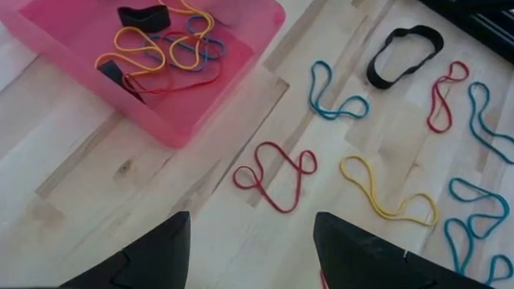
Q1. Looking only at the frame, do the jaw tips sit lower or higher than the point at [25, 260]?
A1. Higher.

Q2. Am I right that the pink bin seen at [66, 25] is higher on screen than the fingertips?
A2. Yes.

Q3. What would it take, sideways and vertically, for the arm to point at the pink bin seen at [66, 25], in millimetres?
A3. 188 mm to the left and 91 mm up.

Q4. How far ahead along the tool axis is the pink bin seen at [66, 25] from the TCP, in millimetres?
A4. 279 mm.

